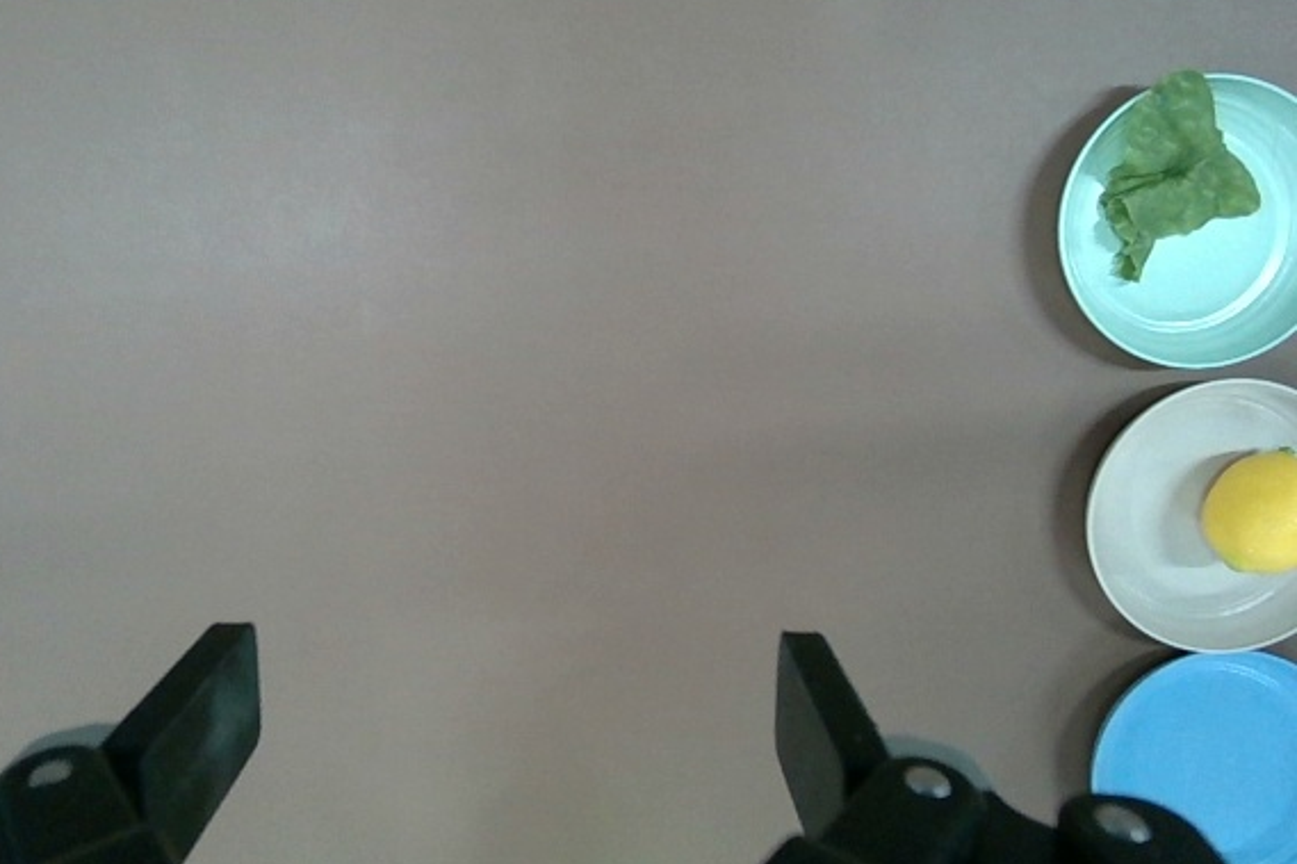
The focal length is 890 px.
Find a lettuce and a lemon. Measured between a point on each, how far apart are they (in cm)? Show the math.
Lettuce: pixel (1179, 169), depth ~ 57.8 cm
Lemon: pixel (1254, 511), depth ~ 57.6 cm
Gap in the image plane ~ 23.0 cm
Depth gap = 57.8 - 57.6 = 0.2 cm
Straight-line distance = sqrt(gap in the image plane**2 + depth gap**2) = sqrt(23.0**2 + 0.2**2) = 23.0 cm
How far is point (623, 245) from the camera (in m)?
0.617
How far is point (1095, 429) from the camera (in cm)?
63.0
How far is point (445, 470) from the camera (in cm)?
63.3
